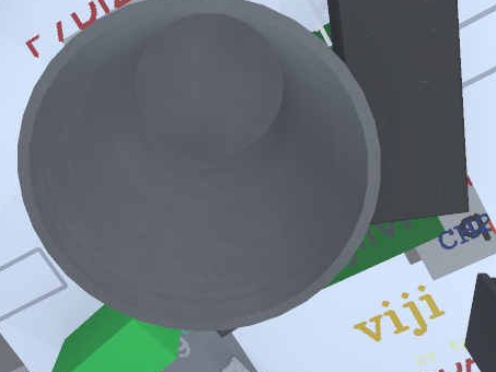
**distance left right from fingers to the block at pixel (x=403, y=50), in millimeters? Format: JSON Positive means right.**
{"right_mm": 72}

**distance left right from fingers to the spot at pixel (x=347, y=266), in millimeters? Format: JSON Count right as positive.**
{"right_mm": 66}

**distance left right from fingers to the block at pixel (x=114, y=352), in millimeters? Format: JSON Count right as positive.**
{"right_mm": -30}

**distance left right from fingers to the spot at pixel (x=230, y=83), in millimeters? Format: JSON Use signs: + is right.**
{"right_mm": 14}

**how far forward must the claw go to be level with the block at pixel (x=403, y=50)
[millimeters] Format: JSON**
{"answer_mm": 112}

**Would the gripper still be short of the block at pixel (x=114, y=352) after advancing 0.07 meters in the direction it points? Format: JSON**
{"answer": true}

